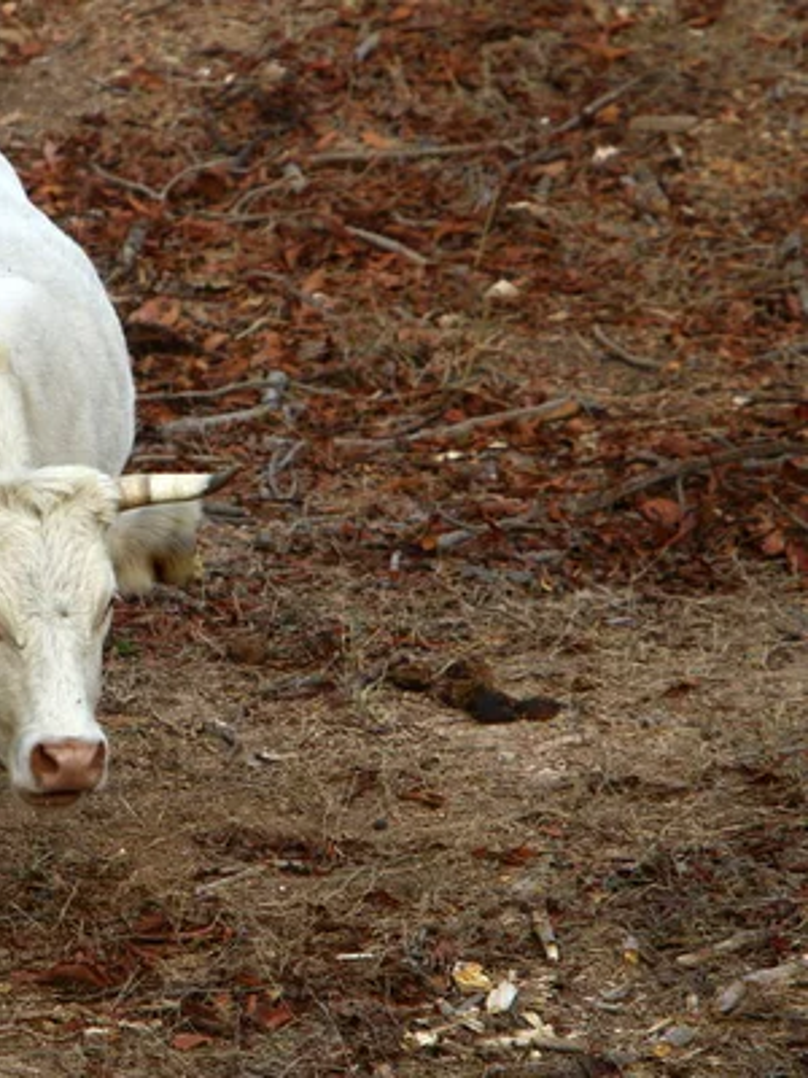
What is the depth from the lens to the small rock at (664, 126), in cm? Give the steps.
Opposite edges: (628, 125), (700, 124)
True size across the view ≈ 35.3 cm
Size in pixels = √((700 - 628)² + (125 - 124)²) = 72 px
Focal length ≈ 4990 px
Depth = focal length × true size / size in pixels = 4990 × 35.3 / 72 = 2446.5 cm
